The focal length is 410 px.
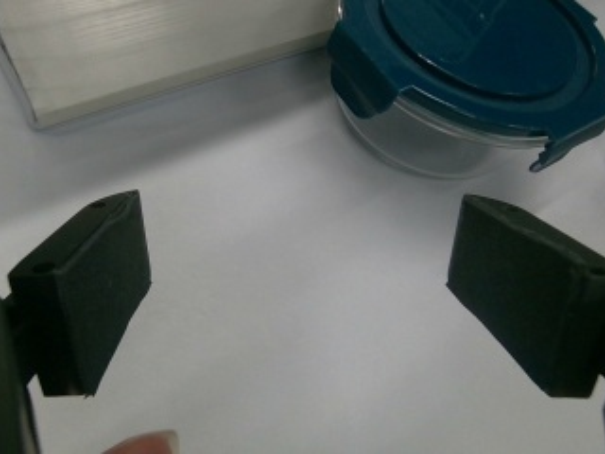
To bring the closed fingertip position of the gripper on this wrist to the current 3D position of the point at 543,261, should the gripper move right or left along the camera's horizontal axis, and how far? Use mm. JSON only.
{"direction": "right", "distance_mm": 45}

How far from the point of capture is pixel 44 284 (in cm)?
6.6

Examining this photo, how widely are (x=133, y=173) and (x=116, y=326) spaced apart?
147 millimetres

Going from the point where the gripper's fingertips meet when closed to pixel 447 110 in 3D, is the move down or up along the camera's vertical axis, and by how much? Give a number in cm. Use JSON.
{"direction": "up", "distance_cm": 5.4}

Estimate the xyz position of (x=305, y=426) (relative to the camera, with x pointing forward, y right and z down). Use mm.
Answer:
(175, 1, 85)

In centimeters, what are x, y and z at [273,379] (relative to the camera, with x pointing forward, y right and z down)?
(18.1, -1.3, 6.7)

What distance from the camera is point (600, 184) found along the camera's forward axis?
0.287m

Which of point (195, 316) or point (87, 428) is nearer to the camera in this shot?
point (87, 428)

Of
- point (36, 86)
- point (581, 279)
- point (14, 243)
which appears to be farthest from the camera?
point (36, 86)

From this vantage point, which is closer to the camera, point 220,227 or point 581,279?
point 581,279

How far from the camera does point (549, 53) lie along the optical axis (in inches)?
8.68

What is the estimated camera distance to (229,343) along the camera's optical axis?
0.184 meters

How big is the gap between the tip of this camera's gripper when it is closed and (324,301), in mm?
98

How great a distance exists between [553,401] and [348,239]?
0.125 metres

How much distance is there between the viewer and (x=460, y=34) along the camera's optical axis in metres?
0.211

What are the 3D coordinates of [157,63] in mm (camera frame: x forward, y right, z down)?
(233, -85, -96)

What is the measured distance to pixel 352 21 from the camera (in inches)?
7.82

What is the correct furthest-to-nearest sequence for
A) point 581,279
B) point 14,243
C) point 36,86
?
point 36,86 > point 14,243 > point 581,279

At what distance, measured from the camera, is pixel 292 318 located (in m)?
0.196

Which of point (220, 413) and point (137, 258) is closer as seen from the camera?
point (137, 258)

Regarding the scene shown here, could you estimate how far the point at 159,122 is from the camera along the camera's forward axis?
23.3 centimetres

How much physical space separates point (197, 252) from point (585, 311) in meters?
0.161

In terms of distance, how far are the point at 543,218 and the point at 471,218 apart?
0.632ft

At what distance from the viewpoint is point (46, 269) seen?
6.8 cm

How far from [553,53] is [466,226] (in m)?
0.172

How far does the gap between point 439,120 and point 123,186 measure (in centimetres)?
15.9

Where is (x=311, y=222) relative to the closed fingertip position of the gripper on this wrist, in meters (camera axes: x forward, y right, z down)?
(0.111, 0.003, -0.005)
